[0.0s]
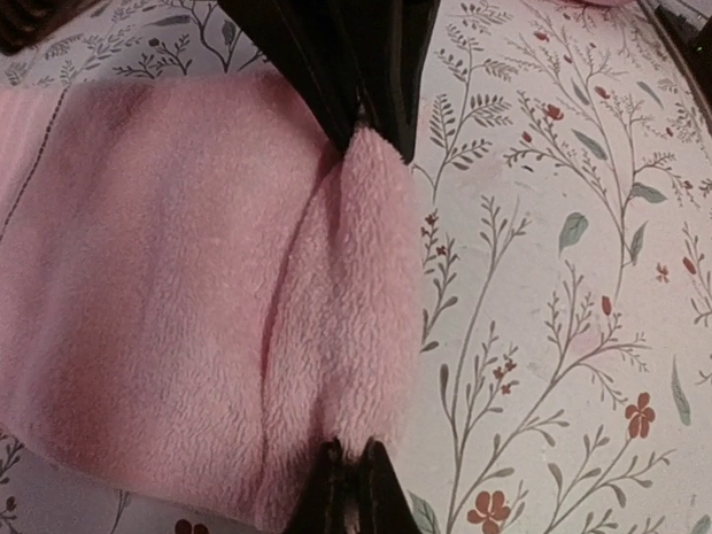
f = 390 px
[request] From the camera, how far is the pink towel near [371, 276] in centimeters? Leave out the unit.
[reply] 10.1
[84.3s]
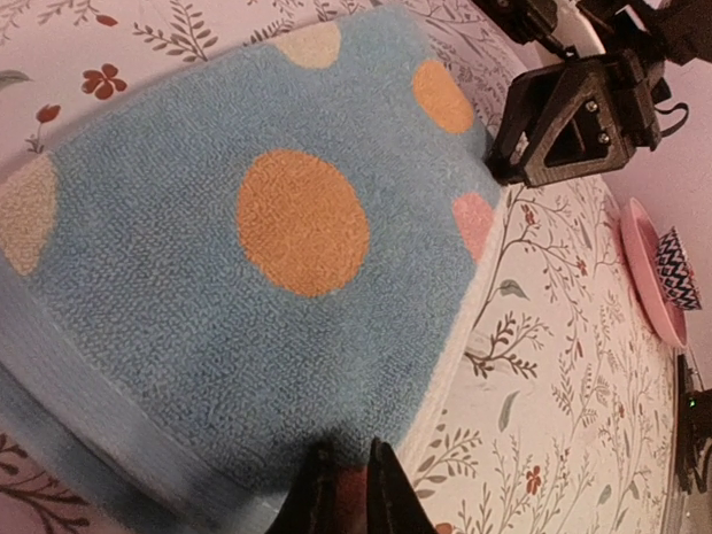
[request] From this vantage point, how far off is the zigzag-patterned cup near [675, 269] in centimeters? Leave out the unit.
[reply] 36.2
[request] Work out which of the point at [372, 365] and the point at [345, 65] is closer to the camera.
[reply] point at [372, 365]
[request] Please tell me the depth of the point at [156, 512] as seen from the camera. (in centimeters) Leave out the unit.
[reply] 6.7
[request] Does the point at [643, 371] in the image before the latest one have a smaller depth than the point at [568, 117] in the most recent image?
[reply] yes
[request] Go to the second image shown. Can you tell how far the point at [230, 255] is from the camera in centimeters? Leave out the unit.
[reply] 10.0
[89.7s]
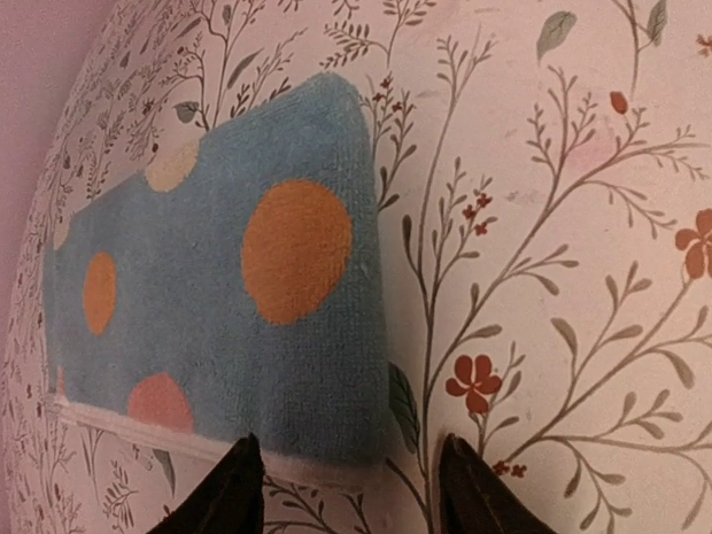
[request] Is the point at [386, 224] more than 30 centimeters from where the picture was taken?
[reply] no
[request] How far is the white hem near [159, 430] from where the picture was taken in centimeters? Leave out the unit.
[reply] 14.2
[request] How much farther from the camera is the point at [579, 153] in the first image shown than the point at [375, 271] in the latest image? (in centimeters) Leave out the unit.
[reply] 5.6
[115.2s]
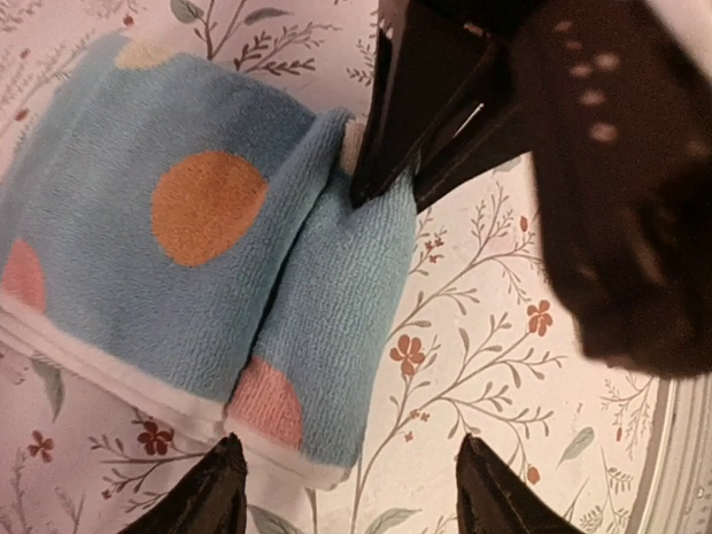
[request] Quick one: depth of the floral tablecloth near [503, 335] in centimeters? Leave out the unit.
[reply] 16.9
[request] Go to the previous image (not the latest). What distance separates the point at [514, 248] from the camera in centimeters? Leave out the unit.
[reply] 10.1
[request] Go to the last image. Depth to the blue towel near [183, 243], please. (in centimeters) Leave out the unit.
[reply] 12.6
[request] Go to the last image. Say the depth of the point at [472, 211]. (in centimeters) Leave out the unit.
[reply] 17.9
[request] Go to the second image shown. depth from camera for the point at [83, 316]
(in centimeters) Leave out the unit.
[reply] 7.2
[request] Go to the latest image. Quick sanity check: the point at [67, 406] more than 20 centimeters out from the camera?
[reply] no
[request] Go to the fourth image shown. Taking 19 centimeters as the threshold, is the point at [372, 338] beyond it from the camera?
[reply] no
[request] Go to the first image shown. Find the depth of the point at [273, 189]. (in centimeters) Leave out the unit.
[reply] 12.1
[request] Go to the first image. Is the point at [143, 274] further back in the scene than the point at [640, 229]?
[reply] no
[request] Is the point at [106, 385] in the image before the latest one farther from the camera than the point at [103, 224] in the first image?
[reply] yes
